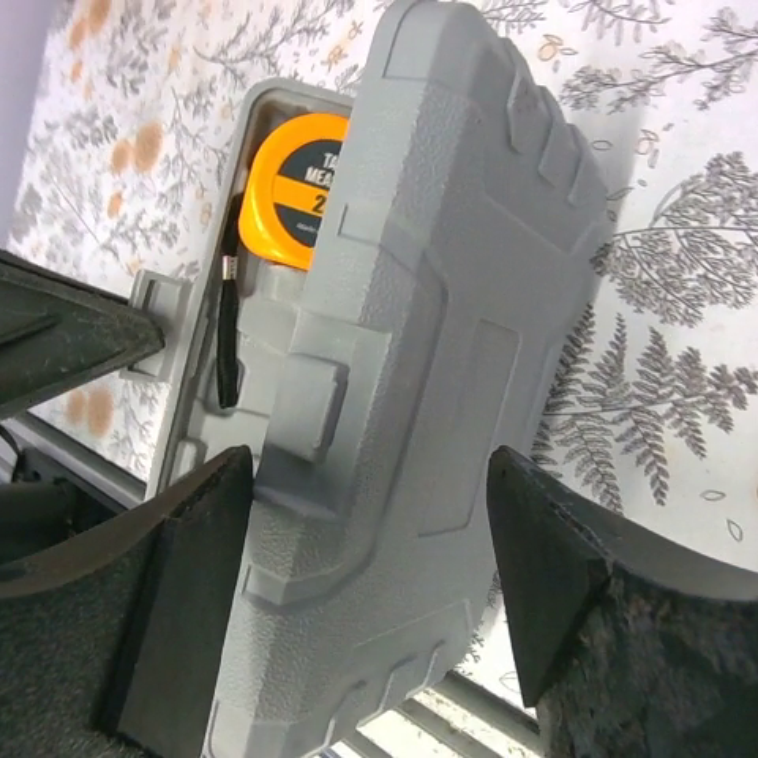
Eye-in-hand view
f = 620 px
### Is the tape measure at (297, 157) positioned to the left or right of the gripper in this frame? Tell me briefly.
It's left for the tape measure at (297, 157).

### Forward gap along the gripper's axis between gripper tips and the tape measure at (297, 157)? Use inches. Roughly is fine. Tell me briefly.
Roughly 5 in.

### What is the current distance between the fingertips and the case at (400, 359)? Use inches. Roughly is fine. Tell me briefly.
1 in.

